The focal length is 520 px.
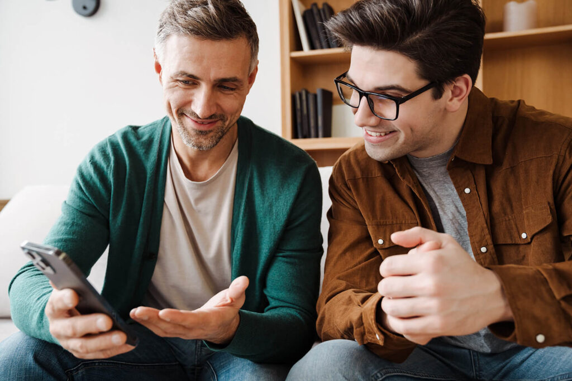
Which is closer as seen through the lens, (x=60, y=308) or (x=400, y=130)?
(x=60, y=308)

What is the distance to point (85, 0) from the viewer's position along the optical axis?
307 cm

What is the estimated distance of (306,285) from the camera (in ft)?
4.13

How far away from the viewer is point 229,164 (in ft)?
4.44

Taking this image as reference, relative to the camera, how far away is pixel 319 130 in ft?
8.87

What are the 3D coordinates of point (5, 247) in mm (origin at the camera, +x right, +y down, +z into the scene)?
(-917, 186, 1702)

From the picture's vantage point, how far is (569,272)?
91 centimetres

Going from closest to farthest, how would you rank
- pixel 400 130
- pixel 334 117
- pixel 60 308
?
pixel 60 308 → pixel 400 130 → pixel 334 117

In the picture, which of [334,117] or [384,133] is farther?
[334,117]

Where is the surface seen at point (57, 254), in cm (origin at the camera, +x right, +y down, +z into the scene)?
(-32, 9, 73)

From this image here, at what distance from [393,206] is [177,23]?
69cm

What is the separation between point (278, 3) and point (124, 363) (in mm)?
2224

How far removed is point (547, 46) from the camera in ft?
8.64

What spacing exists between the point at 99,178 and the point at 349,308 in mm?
687

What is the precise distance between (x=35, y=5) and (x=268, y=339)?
9.52ft

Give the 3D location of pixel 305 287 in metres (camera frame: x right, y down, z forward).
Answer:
(0.05, 0.23, 1.25)

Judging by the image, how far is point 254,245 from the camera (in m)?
1.29

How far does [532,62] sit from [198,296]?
221 centimetres

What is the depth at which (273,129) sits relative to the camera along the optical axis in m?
2.94

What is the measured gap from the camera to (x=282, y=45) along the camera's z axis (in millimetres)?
2701

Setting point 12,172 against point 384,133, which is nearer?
point 384,133

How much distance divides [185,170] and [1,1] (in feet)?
8.46

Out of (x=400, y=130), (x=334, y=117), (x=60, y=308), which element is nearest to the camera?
(x=60, y=308)
